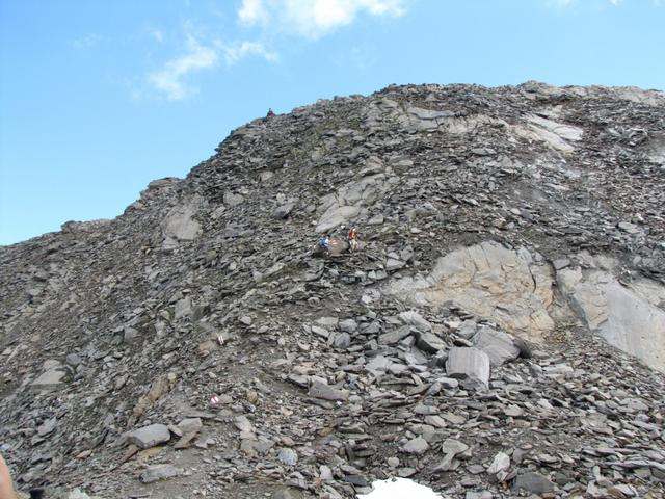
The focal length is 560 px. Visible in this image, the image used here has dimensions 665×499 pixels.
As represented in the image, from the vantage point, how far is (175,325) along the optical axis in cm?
1447

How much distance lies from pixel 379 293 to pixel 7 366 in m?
13.1

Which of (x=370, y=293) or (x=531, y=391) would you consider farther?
(x=370, y=293)

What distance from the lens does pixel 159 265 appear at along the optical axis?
19.0 m

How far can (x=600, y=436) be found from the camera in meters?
9.04

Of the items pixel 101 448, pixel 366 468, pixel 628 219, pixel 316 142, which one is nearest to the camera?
pixel 366 468

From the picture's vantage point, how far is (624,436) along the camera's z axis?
359 inches

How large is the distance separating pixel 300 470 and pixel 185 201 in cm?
1491

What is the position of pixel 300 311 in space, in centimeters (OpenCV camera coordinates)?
(-72, 141, 1266)

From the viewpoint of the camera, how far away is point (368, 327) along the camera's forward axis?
11.9 m

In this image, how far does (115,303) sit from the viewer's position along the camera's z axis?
18266 mm

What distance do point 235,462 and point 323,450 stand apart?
145cm

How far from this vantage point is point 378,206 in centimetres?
1597

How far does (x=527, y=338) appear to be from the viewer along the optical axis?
12.3 m

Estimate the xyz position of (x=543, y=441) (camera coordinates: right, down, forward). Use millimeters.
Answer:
(3340, 3028, 8773)

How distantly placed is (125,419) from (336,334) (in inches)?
186

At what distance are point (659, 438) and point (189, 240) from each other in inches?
595

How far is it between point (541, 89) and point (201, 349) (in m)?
20.2

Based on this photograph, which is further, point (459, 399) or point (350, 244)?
point (350, 244)

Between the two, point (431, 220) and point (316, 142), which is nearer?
point (431, 220)

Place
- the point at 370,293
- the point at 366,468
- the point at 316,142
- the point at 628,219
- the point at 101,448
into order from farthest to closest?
the point at 316,142
the point at 628,219
the point at 370,293
the point at 101,448
the point at 366,468

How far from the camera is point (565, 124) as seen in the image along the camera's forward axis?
72.0 ft

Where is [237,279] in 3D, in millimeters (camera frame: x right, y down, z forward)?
(-2542, 792, 14852)
